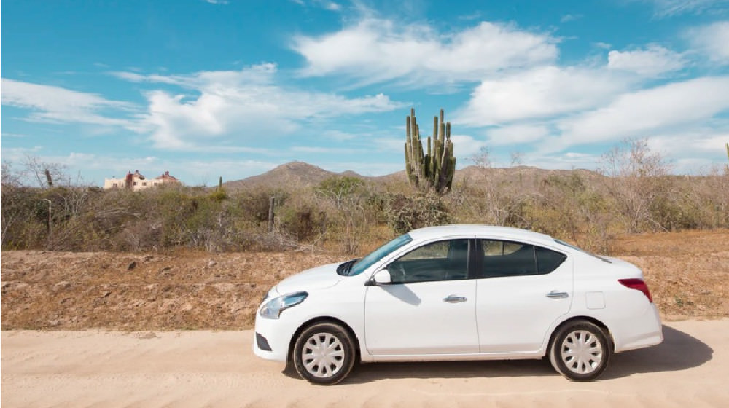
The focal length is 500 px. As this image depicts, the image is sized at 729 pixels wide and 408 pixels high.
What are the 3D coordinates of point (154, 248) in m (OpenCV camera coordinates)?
(-5.86, 1.23, 13.86)

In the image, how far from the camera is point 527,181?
18672 millimetres

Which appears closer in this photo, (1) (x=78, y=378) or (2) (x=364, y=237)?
(1) (x=78, y=378)

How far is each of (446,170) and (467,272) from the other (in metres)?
15.4

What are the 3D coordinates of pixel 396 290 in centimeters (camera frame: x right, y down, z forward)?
(34, 92, 530)

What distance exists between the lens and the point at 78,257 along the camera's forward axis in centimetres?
1156

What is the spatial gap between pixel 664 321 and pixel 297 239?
34.1ft

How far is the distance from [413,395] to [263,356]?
1.65 metres

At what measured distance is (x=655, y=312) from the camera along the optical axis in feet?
17.5

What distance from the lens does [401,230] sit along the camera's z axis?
15.3m

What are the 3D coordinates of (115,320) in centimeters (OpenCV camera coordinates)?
(-389, 181, 776)

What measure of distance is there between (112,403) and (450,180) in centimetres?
1705

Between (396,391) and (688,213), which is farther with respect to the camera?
(688,213)

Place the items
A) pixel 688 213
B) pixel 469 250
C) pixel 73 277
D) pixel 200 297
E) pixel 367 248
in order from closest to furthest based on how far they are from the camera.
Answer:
1. pixel 469 250
2. pixel 200 297
3. pixel 73 277
4. pixel 367 248
5. pixel 688 213

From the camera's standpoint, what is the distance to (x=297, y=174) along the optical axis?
190ft

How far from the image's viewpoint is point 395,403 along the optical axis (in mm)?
4688

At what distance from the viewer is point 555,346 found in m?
5.19

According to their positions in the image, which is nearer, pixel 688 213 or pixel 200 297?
pixel 200 297

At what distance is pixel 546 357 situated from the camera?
580 cm

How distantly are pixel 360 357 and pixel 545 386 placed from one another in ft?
6.30

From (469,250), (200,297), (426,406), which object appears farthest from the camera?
(200,297)

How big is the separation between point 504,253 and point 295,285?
7.68ft

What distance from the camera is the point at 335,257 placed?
12508 mm
